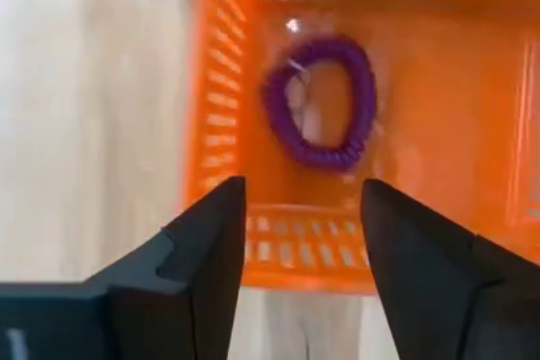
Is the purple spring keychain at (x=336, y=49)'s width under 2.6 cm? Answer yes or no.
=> no
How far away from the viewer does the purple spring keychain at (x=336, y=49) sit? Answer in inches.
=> It's 7.3 in away.
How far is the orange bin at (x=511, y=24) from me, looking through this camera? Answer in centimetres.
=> Roughly 19.1 cm.
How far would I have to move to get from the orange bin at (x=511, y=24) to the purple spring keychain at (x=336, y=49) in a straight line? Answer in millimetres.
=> I get 82 mm.
